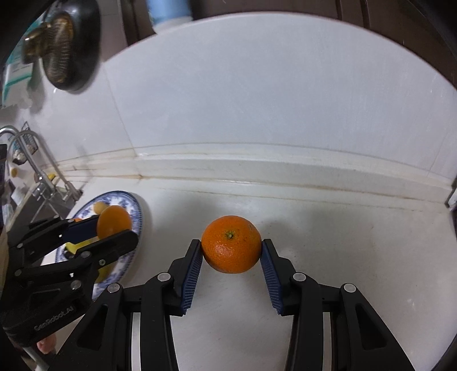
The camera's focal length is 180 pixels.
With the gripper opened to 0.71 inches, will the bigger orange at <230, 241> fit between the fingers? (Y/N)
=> N.
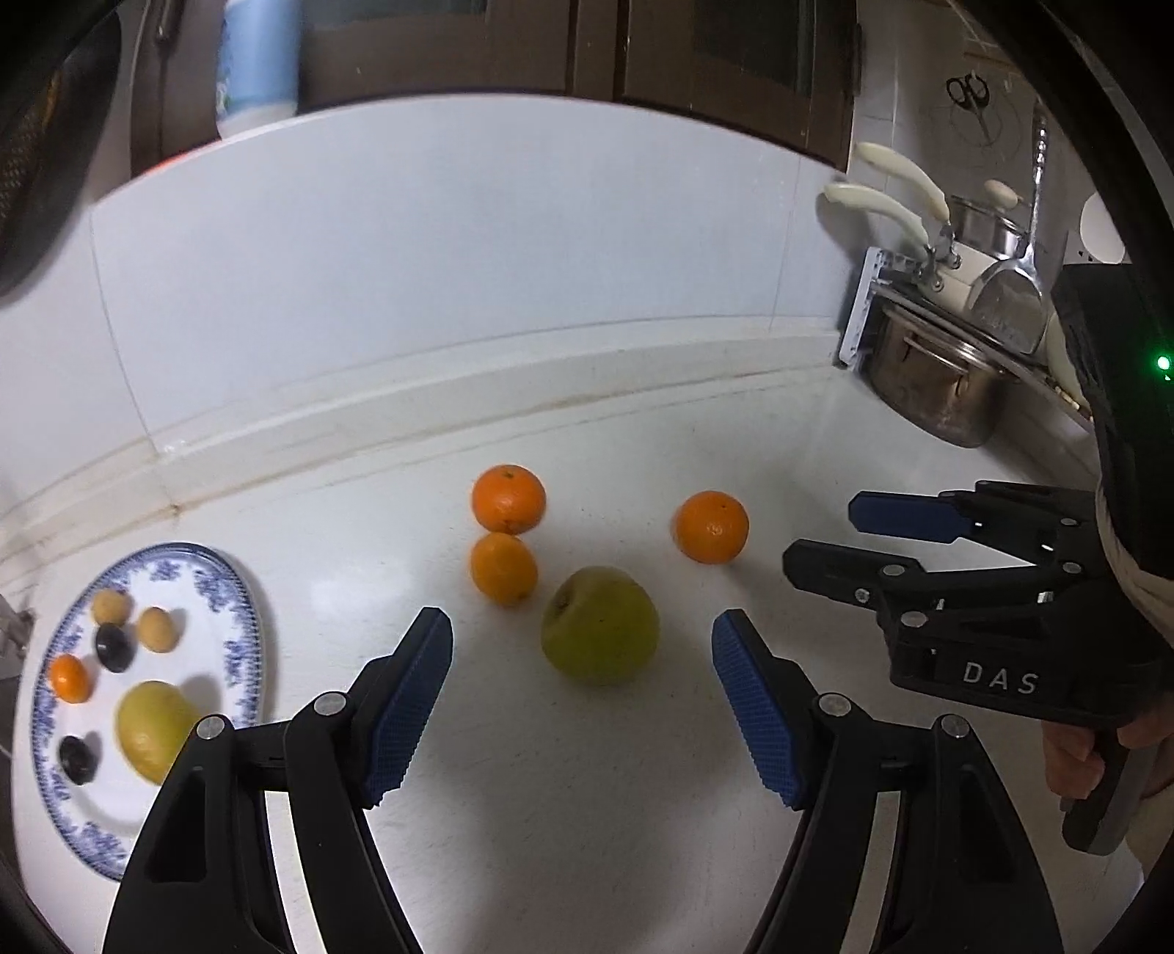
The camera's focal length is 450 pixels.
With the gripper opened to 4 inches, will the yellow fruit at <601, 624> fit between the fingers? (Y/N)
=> Y.
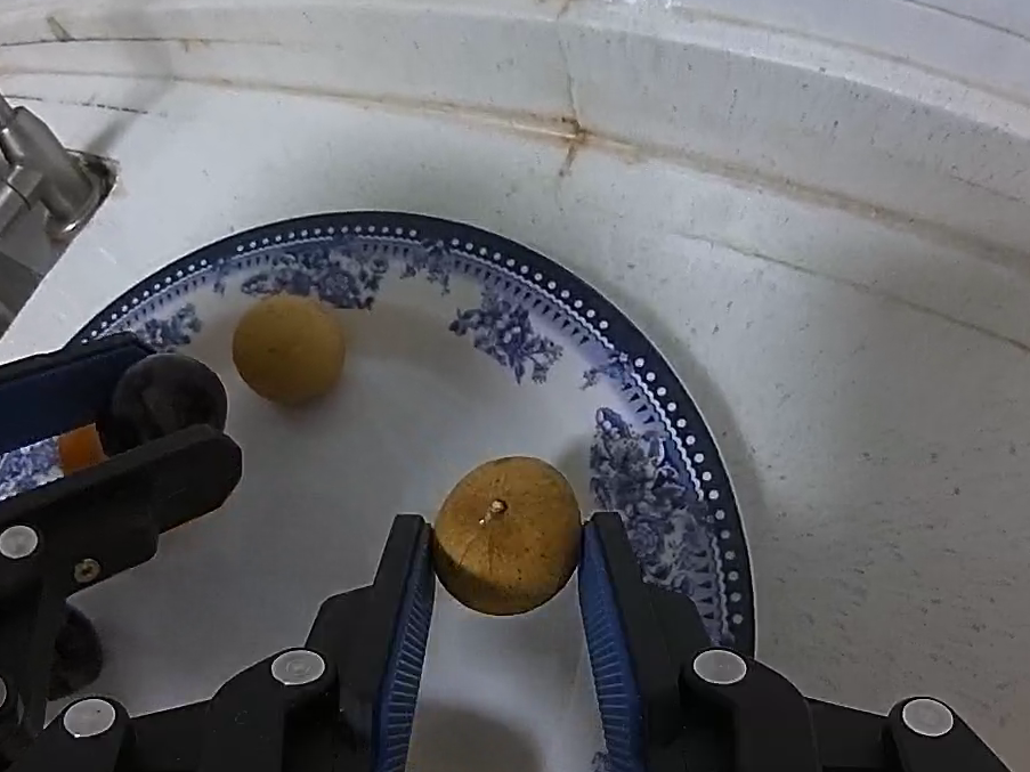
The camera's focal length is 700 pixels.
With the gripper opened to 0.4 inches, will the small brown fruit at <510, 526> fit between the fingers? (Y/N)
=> N.
